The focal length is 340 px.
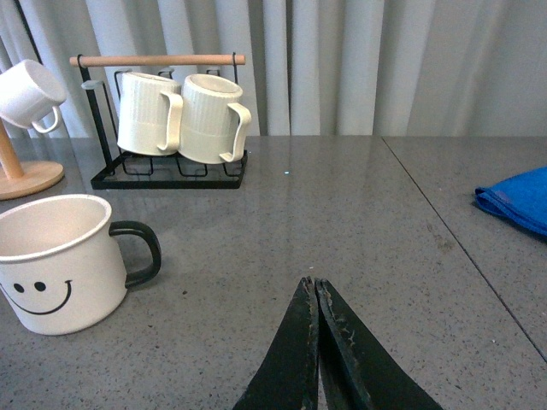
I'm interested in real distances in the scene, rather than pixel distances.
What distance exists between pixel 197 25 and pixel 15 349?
0.577 metres

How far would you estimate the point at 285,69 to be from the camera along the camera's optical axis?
25.98 inches

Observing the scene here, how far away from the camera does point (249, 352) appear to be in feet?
0.868

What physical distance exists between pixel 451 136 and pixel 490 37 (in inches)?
7.92

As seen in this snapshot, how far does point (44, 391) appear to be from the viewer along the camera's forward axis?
23.7 cm

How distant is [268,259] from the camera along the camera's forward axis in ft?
1.190

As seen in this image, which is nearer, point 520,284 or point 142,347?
point 142,347

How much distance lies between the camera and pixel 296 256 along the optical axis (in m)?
0.365

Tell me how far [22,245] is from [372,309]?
0.998ft

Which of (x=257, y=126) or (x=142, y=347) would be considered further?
(x=257, y=126)

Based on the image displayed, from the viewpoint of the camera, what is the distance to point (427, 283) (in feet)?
1.078

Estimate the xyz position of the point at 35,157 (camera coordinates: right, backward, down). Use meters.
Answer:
(-0.444, -0.628, -0.096)

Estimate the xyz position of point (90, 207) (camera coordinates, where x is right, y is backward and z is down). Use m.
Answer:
(-0.164, -0.301, -0.001)

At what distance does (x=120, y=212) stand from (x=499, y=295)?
1.449 feet

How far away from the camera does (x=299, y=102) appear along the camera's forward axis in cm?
68.9

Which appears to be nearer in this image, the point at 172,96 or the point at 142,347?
the point at 142,347

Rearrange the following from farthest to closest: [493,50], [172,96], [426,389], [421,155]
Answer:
[493,50] > [421,155] > [172,96] > [426,389]

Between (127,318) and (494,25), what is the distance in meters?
0.779

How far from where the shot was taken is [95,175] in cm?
55.7

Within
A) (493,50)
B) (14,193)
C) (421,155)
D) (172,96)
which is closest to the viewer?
(172,96)

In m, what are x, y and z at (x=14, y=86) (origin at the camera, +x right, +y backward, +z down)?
(-0.340, -0.441, -0.160)

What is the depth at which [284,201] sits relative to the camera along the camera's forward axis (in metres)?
0.474

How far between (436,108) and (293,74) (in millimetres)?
316
